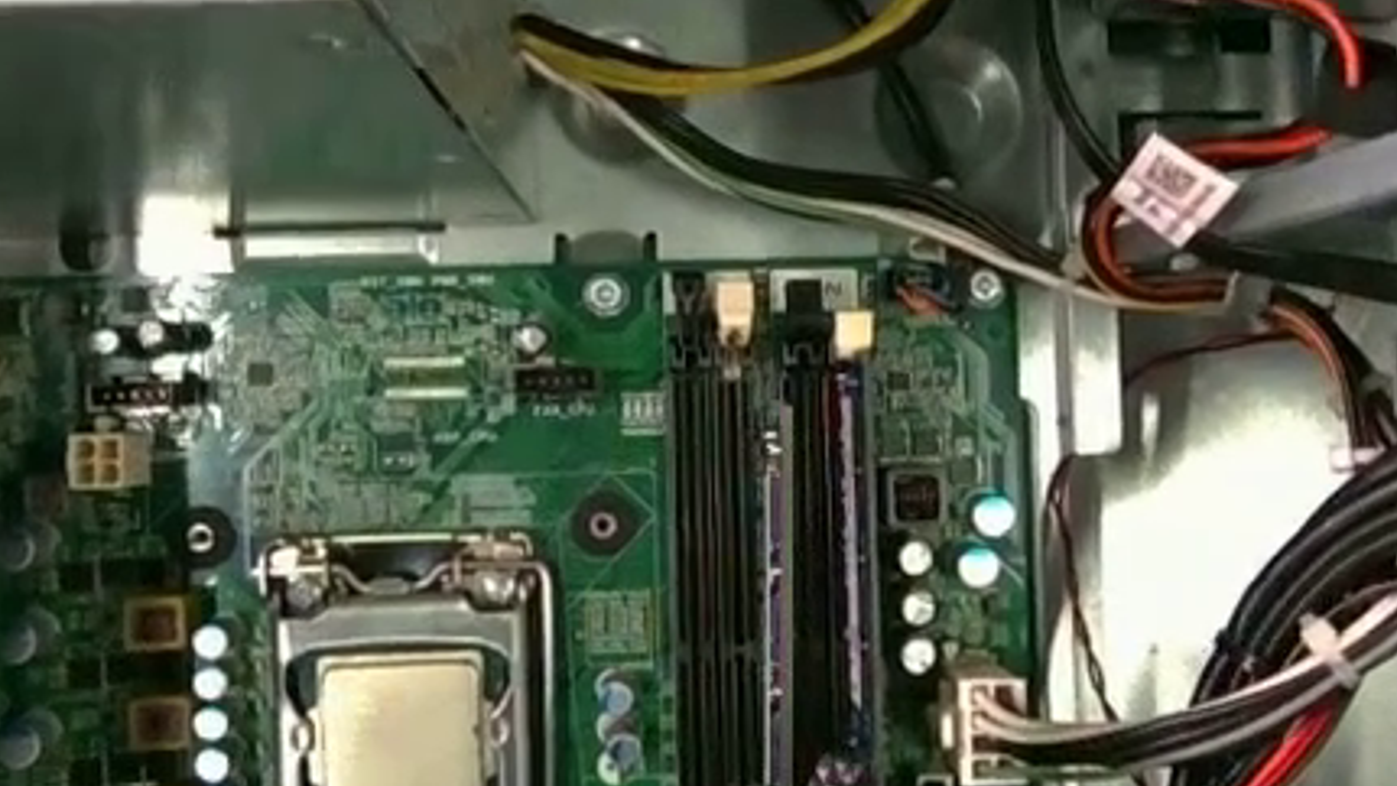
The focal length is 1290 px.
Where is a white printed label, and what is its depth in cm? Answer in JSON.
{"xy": [1164, 190], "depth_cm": 17.8}
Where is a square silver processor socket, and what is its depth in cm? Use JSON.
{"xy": [401, 719], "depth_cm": 23.5}
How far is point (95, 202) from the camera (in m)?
0.211
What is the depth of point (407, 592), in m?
0.238
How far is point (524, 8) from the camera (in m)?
0.241
